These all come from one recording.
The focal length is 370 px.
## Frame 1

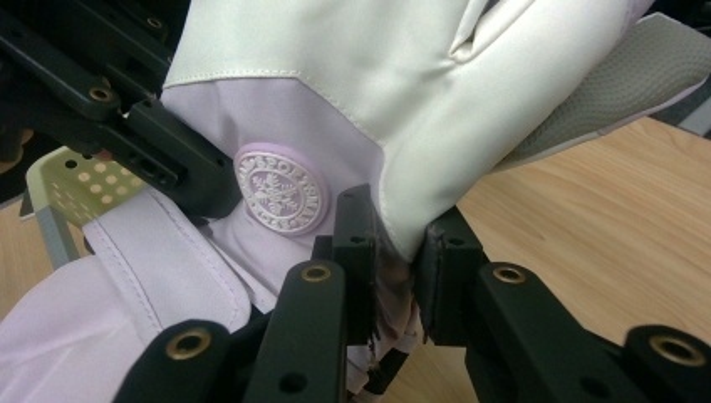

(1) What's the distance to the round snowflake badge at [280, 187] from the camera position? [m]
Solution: 0.094
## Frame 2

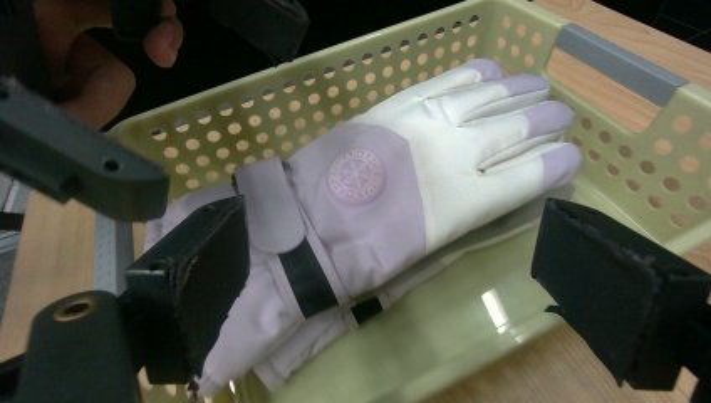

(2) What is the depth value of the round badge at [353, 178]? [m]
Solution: 0.184
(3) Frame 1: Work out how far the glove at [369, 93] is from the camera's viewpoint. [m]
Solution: 0.087
